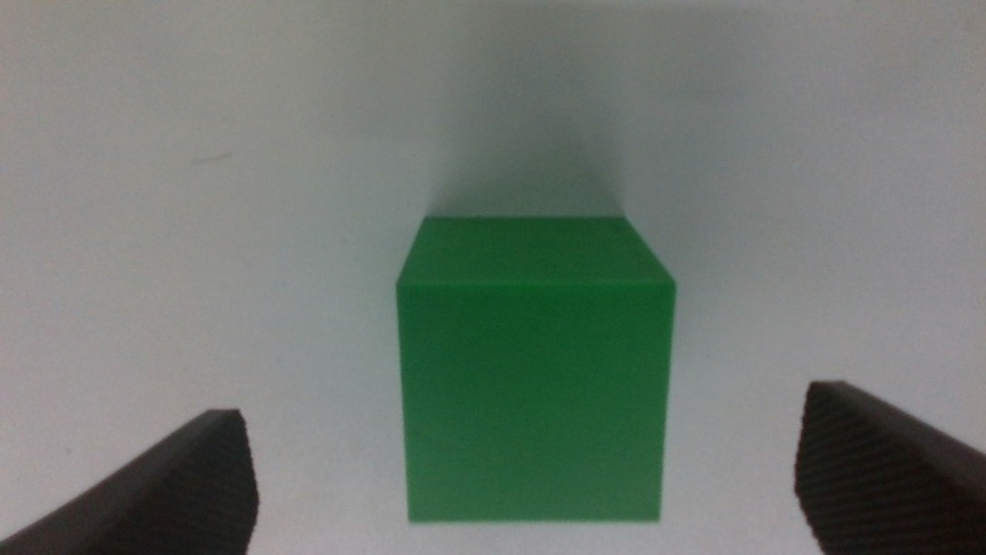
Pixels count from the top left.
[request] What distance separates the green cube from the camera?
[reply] 13.2 cm
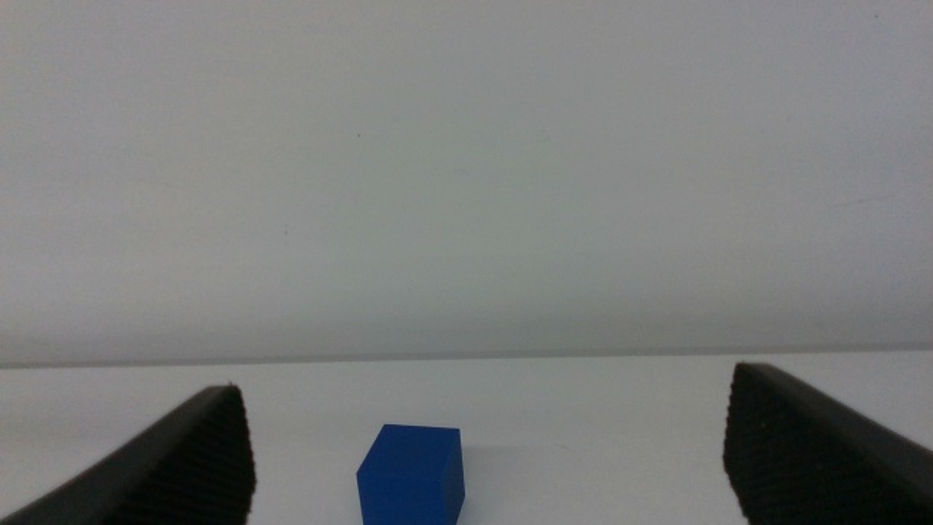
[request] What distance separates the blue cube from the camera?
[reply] 37.3 cm
